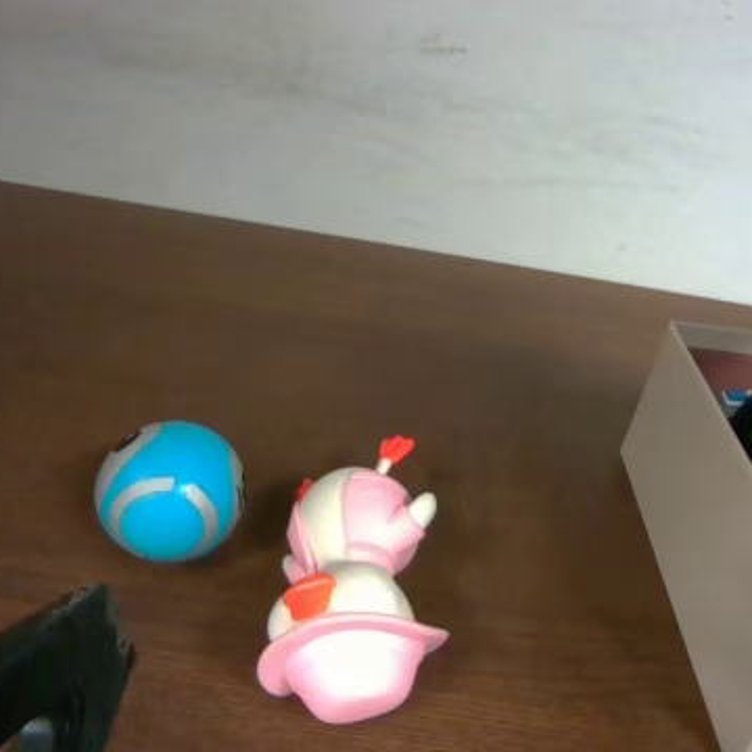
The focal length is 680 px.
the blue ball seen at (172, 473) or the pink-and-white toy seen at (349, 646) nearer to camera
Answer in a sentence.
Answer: Comparing the blue ball seen at (172, 473) with the pink-and-white toy seen at (349, 646), the nearer to the camera is the pink-and-white toy.
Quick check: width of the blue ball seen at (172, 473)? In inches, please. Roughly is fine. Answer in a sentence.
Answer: Measured across, the blue ball seen at (172, 473) comes to 2 in.
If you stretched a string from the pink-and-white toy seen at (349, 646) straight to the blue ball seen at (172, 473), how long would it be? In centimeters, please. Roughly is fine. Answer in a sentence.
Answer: Going straight from the pink-and-white toy seen at (349, 646) to the blue ball seen at (172, 473) covers 10 cm.
